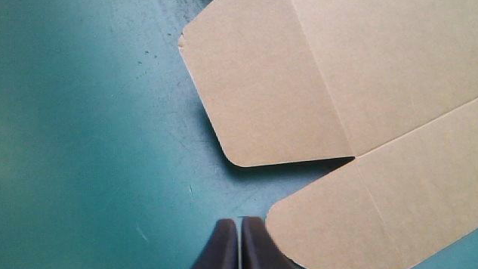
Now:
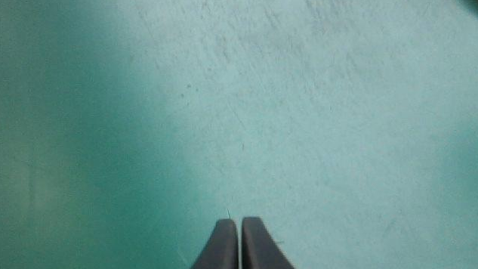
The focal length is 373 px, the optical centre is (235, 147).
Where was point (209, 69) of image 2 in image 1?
[168, 33]
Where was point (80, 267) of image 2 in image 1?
[34, 248]
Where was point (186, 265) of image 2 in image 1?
[148, 242]
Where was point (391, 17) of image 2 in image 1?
out of view
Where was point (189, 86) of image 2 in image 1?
[146, 52]
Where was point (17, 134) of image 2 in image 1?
out of view
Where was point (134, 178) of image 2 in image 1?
[89, 153]
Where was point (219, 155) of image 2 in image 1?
[180, 127]
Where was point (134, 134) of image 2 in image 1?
[88, 104]
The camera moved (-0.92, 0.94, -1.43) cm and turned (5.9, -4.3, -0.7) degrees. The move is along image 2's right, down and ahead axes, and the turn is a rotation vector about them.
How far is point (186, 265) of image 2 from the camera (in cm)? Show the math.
Match in image 1: (148, 242)
Lens distortion: small
With the camera's turn undone = (148, 242) rotated by (-5.9, 4.3, 0.7) degrees = (173, 281)
Shift in y = 281 - 265 = 16 px
Pixels from centre = 281 - 147 = 134 px
Depth = (focal length * move down - pixels from centre * move ahead) / shift = (373 * 0.94 - 134 * (-1.43)) / 16 = (350.62 - (-191.62)) / 16 = 542.24 / 16 = 33.9 cm
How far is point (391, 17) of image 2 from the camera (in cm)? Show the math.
Match in image 1: out of view, so can't triangulate
Depth: about 43.0 cm
